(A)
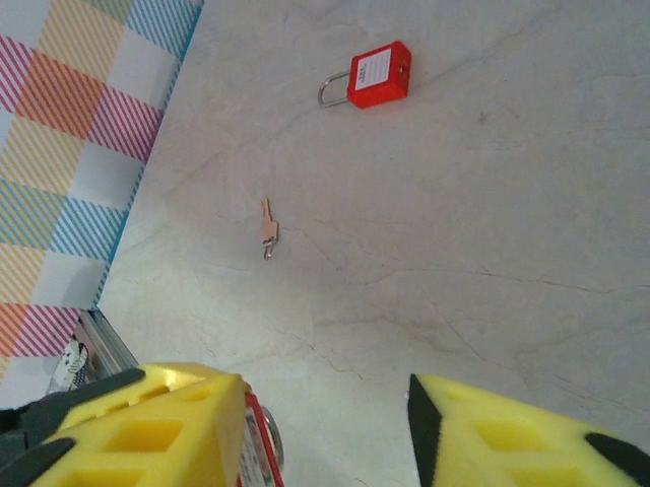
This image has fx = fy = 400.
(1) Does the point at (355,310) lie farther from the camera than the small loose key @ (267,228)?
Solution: Nope.
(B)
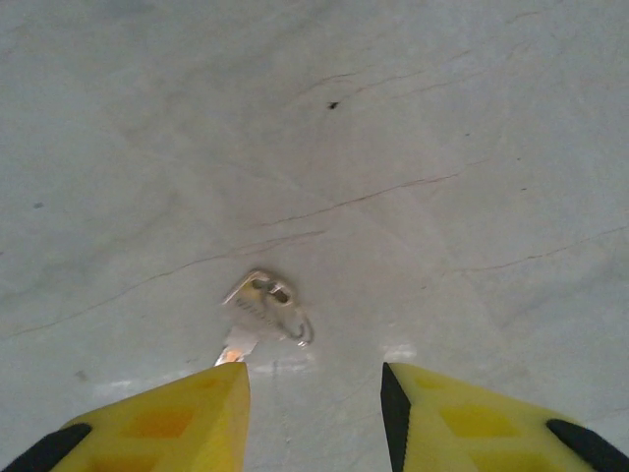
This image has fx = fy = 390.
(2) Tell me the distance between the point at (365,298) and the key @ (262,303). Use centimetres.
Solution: 3.5 cm.
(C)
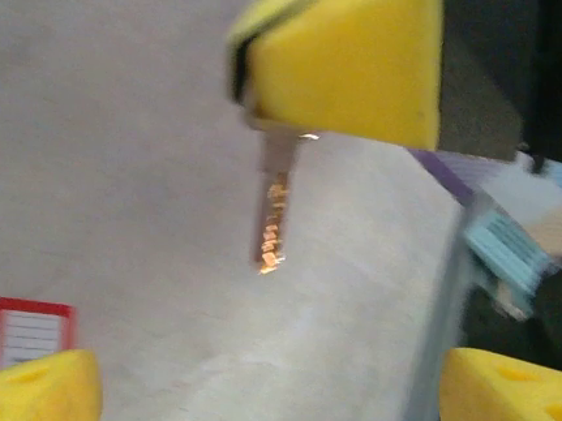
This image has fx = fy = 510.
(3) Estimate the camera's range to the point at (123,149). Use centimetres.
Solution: 35.9 cm.
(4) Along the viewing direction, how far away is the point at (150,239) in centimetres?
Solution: 33.2 cm.
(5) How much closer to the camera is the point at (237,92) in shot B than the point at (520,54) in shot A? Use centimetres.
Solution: 14.5 cm.
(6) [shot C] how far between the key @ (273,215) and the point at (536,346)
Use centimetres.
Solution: 37.3 cm.
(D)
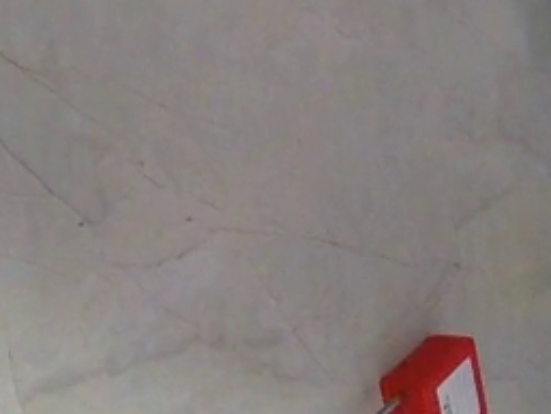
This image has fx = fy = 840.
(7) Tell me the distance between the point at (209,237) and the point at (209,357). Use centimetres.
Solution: 3.8 cm.
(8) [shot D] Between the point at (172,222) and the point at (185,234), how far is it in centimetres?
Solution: 0.7 cm.
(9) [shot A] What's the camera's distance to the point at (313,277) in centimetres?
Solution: 33.2 cm.
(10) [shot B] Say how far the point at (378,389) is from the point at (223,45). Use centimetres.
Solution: 12.6 cm.
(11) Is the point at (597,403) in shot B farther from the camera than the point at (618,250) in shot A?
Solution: Nope.
